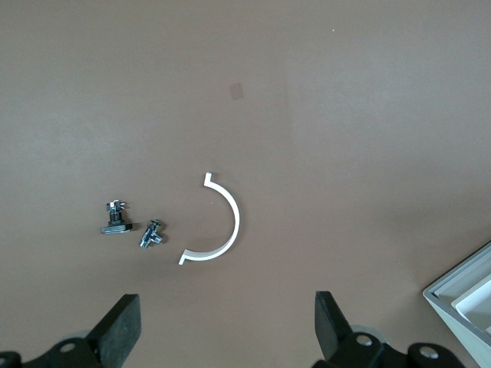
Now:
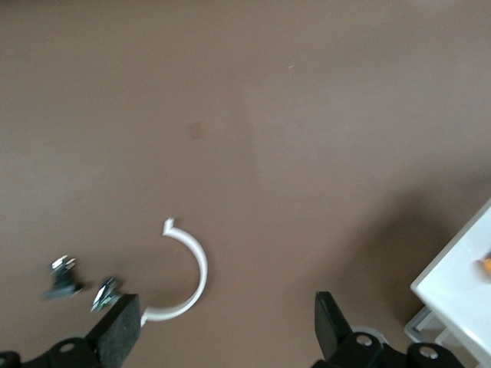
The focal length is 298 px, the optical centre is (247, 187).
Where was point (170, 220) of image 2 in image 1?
[209, 174]
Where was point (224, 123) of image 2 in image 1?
[264, 84]
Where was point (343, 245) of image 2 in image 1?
[370, 209]
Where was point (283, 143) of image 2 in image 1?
[319, 107]
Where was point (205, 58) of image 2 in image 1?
[249, 20]
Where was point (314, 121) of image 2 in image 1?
[353, 86]
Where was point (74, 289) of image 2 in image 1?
[126, 228]
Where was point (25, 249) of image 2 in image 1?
[86, 190]
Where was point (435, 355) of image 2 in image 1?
on the gripper
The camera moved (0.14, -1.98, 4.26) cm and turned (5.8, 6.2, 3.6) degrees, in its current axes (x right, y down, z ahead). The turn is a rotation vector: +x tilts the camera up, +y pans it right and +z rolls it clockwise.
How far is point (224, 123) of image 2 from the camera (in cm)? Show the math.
Match in image 1: (264, 84)
Lens distortion: small
With the camera's turn undone = (264, 84) rotated by (-5.8, -6.2, -3.6) degrees = (226, 117)
Disparity in y = 117 - 123 = -6 px, too small to triangulate
Depth by eye ≈ 54.4 cm
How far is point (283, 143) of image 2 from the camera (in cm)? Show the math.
Match in image 1: (319, 107)
Lens distortion: small
With the camera's turn undone = (319, 107) rotated by (-5.8, -6.2, -3.6) degrees = (280, 137)
Disparity in y = 137 - 143 = -6 px, too small to triangulate
Depth by eye ≈ 55.8 cm
